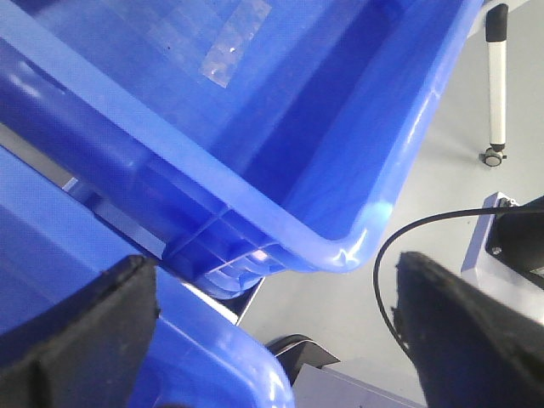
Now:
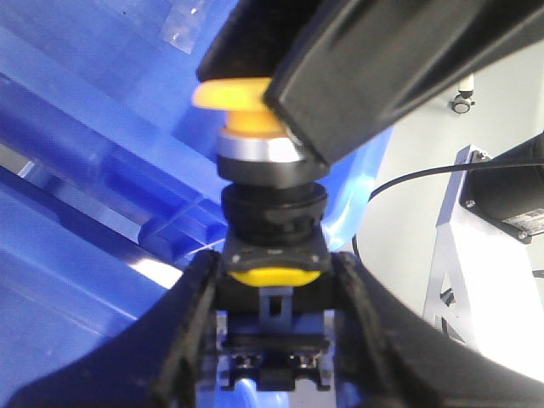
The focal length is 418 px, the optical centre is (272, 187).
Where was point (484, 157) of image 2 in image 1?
[512, 205]
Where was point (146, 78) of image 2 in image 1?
[183, 107]
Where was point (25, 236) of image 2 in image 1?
[64, 227]
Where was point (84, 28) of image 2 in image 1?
[131, 59]
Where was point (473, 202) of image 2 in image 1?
[499, 249]
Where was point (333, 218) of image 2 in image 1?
[350, 240]
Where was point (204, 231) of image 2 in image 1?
[225, 249]
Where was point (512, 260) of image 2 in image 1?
[538, 313]
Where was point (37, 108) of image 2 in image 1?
[87, 118]
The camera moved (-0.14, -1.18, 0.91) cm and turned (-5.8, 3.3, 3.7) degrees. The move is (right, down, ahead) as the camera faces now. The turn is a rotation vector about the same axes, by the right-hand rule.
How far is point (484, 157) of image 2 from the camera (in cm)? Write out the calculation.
In image 1: (512, 205)
Lens distortion: small
Without the rotation = (512, 205) rotated by (5.8, -3.3, -3.7) degrees = (481, 148)
Parallax in y = 148 - 157 = -9 px, too small to triangulate
Depth ≈ 47.8 cm
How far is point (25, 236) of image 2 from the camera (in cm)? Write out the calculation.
In image 1: (64, 227)
Lens distortion: small
Without the rotation = (64, 227) rotated by (5.8, -3.3, -3.7) degrees = (36, 200)
Parallax in y = 200 - 236 = -36 px
Pixels from centre = 200 - 187 = 13 px
Depth = (focal length · move down - pixels from centre · move ahead) / parallax = (418 · (-1.18) - 13 · 0.91) / (-36) = (-493.24 - 11.83) / (-36) = -505.07 / (-36) = 14.0 cm
